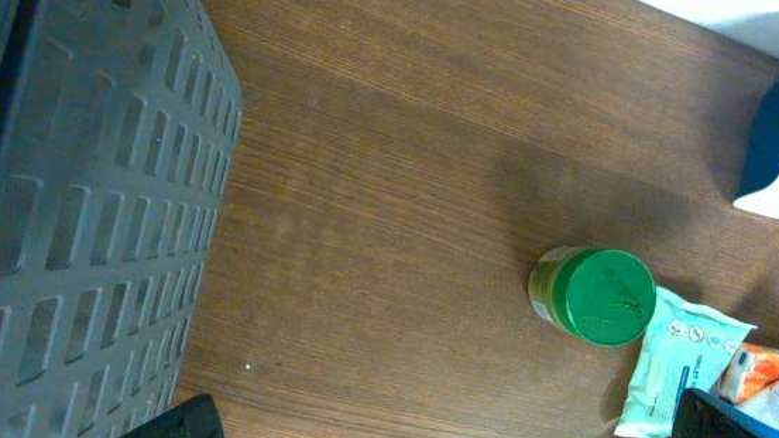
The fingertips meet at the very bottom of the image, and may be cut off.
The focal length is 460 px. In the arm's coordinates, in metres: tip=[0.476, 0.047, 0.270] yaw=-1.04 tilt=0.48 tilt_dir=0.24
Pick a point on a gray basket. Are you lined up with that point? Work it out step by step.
Gray basket: pixel (122, 105)
Where the gripper would land: (398, 297)
Offset right in the picture ≈ -0.106 m
Offset up in the picture ≈ 0.086 m
Picture right, in the arm's axes = (cos(yaw), sin(yaw)) = (cos(-1.04), sin(-1.04)) = (0.506, -0.862)
Picture up, in the arm's axes = (-sin(yaw), cos(yaw)) = (0.862, 0.506)
Move = offset right · picture right + offset up · picture up = -0.106 · (0.506, -0.862) + 0.086 · (0.862, 0.506) = (0.020, 0.135) m
Target = tip + move = (0.476, 0.047) + (0.020, 0.135) = (0.496, 0.182) m
Distance to move = √(0.020² + 0.135²) = 0.136 m
Lined up (within 0.02 m)? 0.136 ≥ 0.02, so no
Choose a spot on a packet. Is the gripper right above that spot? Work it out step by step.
Packet: pixel (693, 336)
Where the gripper would land: (398, 297)
Offset right in the picture ≈ 0.244 m
Offset up in the picture ≈ -0.031 m
Picture right, in the arm's axes = (cos(yaw), sin(yaw)) = (cos(-1.04), sin(-1.04)) = (0.506, -0.862)
Picture up, in the arm's axes = (-sin(yaw), cos(yaw)) = (0.862, 0.506)
Move = offset right · picture right + offset up · picture up = 0.244 · (0.506, -0.862) + (-0.031) · (0.862, 0.506) = (0.097, -0.226) m
Target = tip + move = (0.476, 0.047) + (0.097, -0.226) = (0.573, -0.179) m
Distance to move = √(0.097² + (-0.226)²) = 0.246 m
Lined up (within 0.02 m)? 0.246 ≥ 0.02, so no
